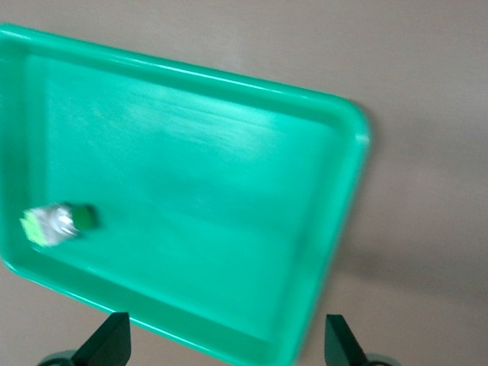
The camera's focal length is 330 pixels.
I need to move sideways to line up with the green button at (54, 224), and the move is 181 millimetres to the left.
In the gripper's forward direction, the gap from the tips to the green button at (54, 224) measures 162 millimetres.
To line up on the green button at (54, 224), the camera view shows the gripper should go up.
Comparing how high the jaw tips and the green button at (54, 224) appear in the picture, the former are lower.
